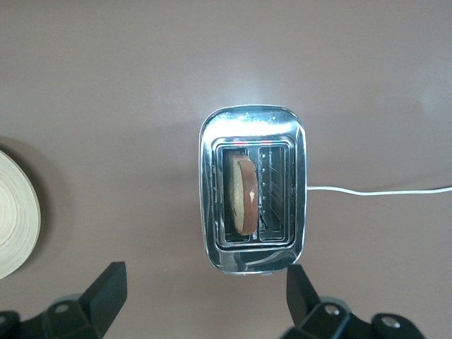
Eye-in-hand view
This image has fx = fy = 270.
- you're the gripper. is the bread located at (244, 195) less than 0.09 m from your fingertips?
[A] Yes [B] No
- [B] No
